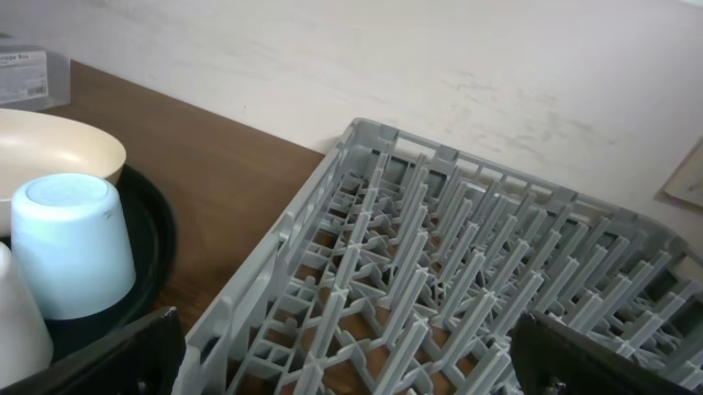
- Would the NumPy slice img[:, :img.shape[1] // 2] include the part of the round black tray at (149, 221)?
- Yes.
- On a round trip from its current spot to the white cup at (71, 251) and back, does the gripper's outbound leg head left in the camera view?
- Yes.
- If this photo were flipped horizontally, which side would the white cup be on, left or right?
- Right.
